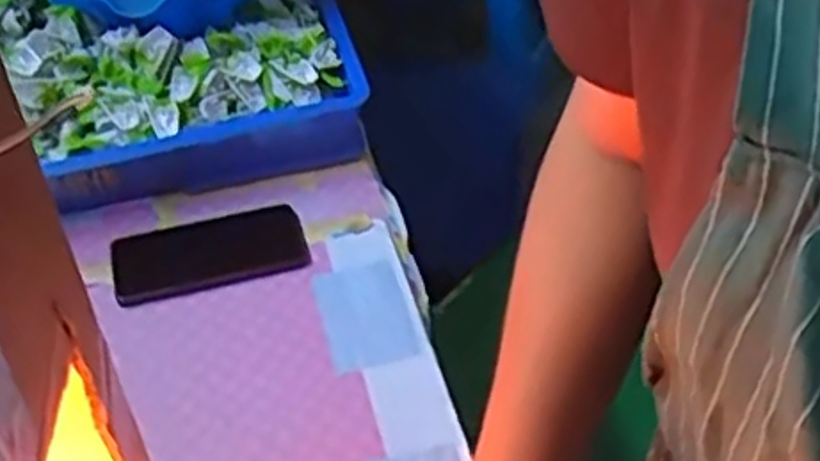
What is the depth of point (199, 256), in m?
0.868
